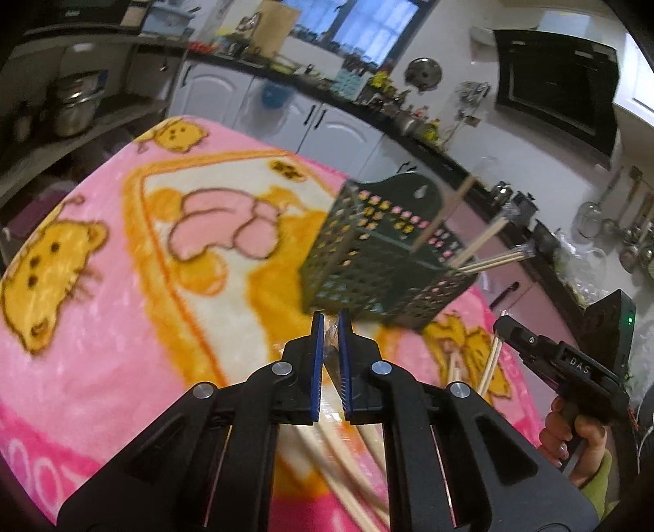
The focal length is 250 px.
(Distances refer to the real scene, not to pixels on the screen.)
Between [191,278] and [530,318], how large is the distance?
0.656 m

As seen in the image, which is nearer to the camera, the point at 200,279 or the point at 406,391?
the point at 406,391

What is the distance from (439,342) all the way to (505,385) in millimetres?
181

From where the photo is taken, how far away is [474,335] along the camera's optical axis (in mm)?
371

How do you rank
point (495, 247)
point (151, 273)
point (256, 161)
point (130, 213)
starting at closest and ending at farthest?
point (151, 273)
point (130, 213)
point (256, 161)
point (495, 247)

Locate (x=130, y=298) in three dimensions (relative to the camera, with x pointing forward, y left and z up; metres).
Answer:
(0.161, 0.163, -0.032)

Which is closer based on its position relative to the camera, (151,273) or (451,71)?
(151,273)

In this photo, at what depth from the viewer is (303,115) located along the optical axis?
1.220 m

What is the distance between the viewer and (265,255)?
282 millimetres

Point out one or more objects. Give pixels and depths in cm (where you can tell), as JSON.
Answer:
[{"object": "pink cartoon blanket", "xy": [102, 295]}, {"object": "dark green perforated utensil basket", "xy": [380, 261], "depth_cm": 22.2}]

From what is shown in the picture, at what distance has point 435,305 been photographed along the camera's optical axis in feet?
0.929

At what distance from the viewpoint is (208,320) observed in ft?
0.624

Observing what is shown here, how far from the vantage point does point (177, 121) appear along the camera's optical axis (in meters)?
0.427

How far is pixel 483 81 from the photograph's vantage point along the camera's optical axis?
4.203 ft

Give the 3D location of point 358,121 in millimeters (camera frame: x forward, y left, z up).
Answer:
(1276, -182, 789)

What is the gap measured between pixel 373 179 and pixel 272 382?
138.8cm

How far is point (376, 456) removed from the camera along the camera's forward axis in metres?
0.159

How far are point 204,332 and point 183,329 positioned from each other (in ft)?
0.059
